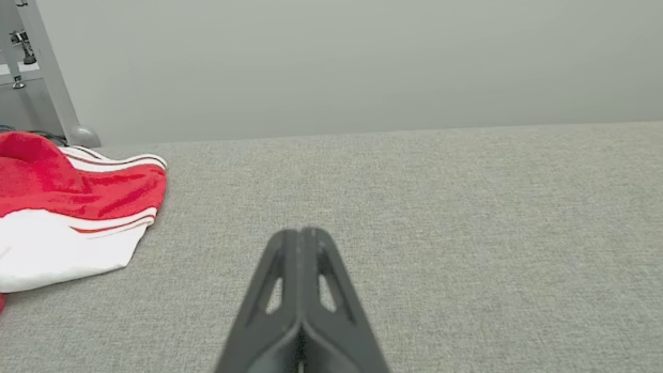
[request] Please tell me the depth of the point at (209,283) as seen from the camera.
[reply] about 12.0 inches
[request] Please tell me the depth of the point at (615,367) as seen from the camera.
[reply] about 10.0 inches
[request] From the point at (349,110), how far is the point at (226,235)?
[reply] about 15.9 inches
[request] camera-to-point at (349,110) minus camera-to-point at (498,319)?
[reply] about 17.0 inches
[request] Tell me the distance between the camera and the point at (566,278).
[reply] about 11.8 inches
[request] How far does the point at (226,235) lie from the point of view of this shot?
[reply] about 13.4 inches
[request] Tell me how far into the scene the point at (486,12) sits, measured from the camera.
[reply] about 24.8 inches
